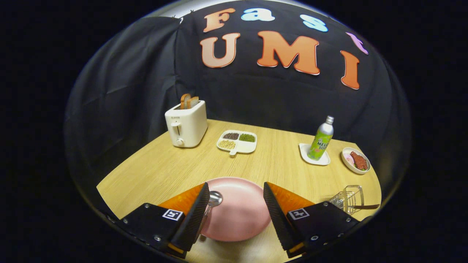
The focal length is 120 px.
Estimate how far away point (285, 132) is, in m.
0.64
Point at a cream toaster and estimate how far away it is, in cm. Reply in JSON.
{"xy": [186, 125], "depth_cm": 41.1}
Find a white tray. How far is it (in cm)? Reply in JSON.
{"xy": [237, 141], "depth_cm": 50.9}
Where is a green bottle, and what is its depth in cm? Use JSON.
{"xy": [321, 138], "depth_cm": 35.6}
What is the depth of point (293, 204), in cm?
8.3
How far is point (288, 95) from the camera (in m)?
0.61
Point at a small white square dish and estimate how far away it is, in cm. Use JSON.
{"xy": [305, 153], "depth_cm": 45.0}
